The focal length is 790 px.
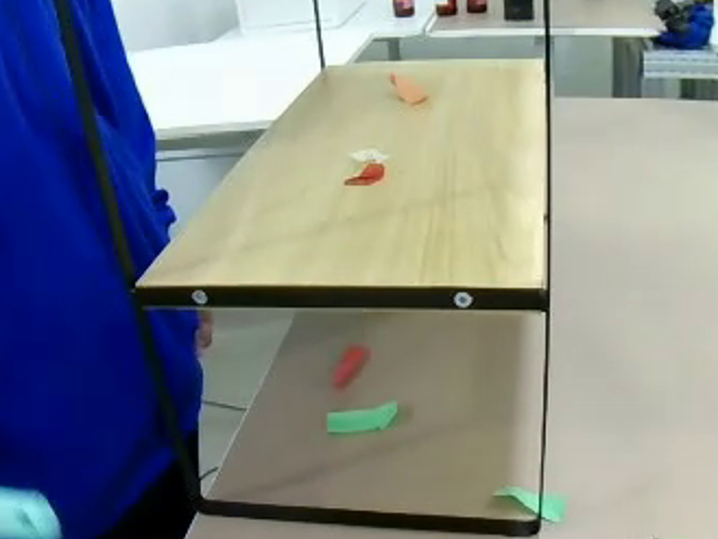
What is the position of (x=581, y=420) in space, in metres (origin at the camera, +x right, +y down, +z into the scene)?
(0.146, 0.097, 0.497)

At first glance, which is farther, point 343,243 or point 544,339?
point 544,339

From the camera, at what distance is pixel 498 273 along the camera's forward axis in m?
0.355

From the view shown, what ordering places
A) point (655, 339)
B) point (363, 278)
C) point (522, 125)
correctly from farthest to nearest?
point (655, 339), point (522, 125), point (363, 278)

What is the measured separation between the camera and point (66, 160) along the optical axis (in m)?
0.530

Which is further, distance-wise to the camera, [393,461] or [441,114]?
[441,114]

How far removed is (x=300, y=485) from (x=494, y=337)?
0.199m

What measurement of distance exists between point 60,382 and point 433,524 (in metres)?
0.299

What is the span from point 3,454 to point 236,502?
0.211 metres

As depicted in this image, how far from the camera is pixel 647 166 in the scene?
84.7 centimetres

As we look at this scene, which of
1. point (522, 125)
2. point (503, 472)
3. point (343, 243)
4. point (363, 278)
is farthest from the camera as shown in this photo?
point (522, 125)

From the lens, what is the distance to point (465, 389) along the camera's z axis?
0.538m

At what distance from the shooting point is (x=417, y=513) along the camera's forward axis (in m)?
0.429

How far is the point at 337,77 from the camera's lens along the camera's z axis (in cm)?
67.3

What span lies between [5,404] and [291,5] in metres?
1.736

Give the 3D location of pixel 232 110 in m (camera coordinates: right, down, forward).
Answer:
(-0.196, -0.250, 1.210)

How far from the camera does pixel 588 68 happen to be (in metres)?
3.450

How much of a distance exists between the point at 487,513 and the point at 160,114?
0.980 m

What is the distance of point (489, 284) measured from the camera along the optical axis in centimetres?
34.7

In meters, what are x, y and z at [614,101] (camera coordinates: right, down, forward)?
(0.357, -0.241, 1.061)

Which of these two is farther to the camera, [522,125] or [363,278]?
[522,125]

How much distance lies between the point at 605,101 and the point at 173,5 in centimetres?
174.1

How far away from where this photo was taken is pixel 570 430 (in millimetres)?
487
